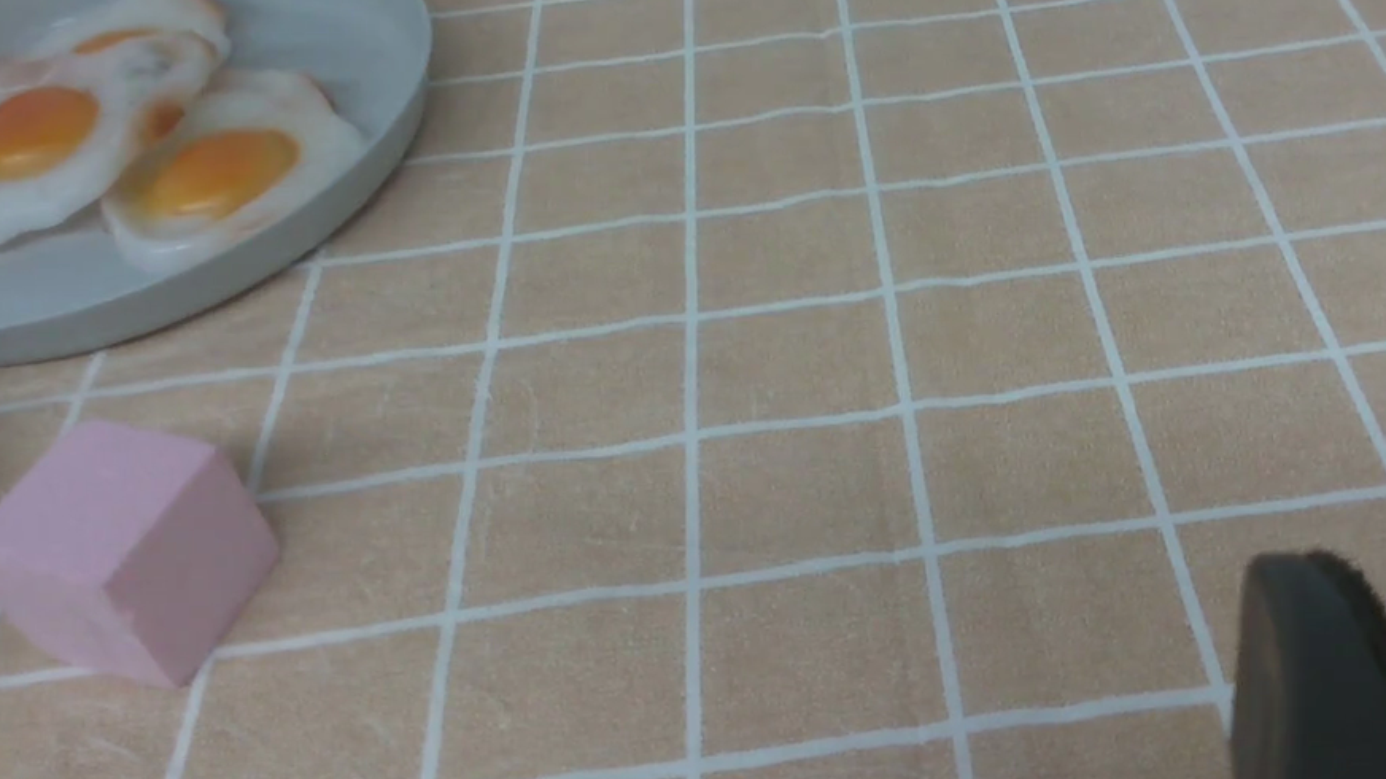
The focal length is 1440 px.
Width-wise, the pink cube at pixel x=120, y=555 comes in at 4.8 centimeters.
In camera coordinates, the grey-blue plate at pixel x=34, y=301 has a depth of 36.7 centimeters.
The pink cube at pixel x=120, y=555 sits 26.2 centimeters from the camera.
